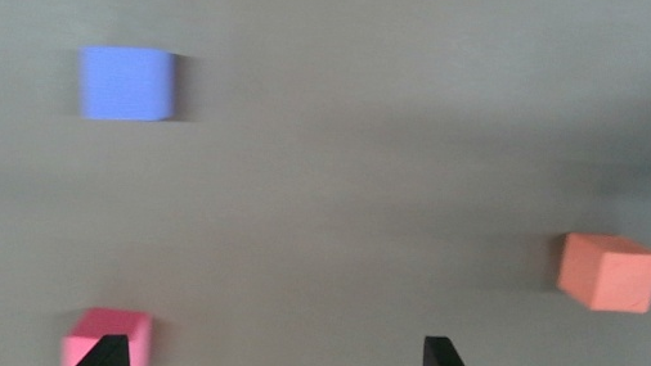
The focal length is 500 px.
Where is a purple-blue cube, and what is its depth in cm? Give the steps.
Position in the image: (128, 81)
Edges: (126, 48), (126, 120)
Apparent span = 120 − 48 = 72 px
Real span ≈ 6.0 cm
Depth = focal length × real span / apparent span = 500 × 6.0 / 72 = 41.7 cm
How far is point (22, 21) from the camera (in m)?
0.457
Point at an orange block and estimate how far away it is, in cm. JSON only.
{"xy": [607, 270], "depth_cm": 48.1}
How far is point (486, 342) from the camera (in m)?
0.556
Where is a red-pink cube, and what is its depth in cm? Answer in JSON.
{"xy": [99, 321], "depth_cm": 49.6}
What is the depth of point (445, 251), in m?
0.531
